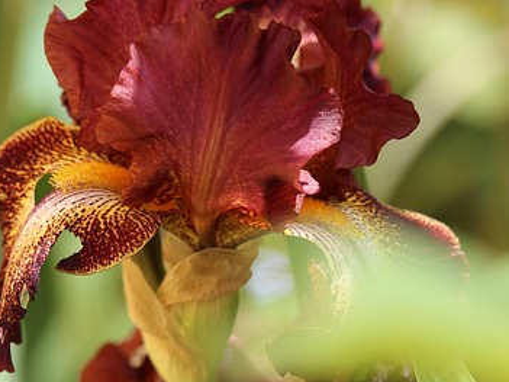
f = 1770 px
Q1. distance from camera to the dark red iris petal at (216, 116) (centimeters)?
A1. Estimated at 37.4 centimeters.

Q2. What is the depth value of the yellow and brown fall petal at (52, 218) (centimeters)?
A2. Looks like 37.5 centimeters.

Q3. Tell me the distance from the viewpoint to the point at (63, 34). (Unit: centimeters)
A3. Around 39.5 centimeters.

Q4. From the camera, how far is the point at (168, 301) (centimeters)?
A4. Estimated at 39.7 centimeters.

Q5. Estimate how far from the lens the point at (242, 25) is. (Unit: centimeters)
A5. Somewhere near 36.8 centimeters.

